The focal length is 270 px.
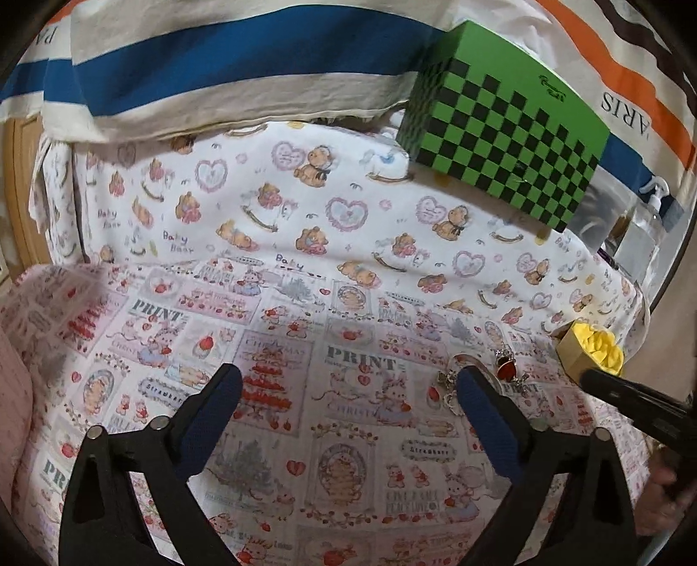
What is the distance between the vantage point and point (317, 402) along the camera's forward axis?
0.159 m

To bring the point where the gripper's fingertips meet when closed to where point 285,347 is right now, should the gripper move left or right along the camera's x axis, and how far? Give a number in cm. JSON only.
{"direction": "left", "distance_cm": 4.4}

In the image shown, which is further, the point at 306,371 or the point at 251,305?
the point at 251,305

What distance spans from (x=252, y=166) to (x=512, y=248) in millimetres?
263

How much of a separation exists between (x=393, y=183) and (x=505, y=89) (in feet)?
0.418

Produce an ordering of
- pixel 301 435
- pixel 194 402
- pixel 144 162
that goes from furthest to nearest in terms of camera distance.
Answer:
pixel 144 162 > pixel 301 435 > pixel 194 402

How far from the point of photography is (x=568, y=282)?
10.22 inches

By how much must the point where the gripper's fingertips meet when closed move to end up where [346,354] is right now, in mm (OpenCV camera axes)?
(0, 13, 66)

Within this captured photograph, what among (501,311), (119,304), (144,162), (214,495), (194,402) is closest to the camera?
(194,402)

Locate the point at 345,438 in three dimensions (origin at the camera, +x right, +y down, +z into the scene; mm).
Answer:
(-1, 89, 144)

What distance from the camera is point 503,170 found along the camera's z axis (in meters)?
0.174

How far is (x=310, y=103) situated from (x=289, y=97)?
20mm

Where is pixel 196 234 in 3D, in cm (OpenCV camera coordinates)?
(-15.6, -5.8, 24.4)

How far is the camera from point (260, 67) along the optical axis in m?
0.141

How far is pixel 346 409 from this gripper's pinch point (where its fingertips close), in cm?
5.1

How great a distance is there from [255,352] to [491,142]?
0.236 meters

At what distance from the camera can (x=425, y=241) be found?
24.0 centimetres

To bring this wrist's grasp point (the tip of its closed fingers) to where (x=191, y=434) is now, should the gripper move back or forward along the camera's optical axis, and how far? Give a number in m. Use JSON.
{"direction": "back", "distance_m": 0.069}

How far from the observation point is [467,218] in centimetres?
22.3

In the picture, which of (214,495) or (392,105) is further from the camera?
(392,105)

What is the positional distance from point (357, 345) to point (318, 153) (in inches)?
6.29

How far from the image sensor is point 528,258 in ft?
0.795

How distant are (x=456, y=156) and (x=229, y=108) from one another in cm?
18.2

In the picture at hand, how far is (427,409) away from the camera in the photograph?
0.175m

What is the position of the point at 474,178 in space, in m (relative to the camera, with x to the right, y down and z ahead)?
(0.101, -0.089, 0.183)

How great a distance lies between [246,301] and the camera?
218mm

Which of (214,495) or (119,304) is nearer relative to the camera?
(214,495)
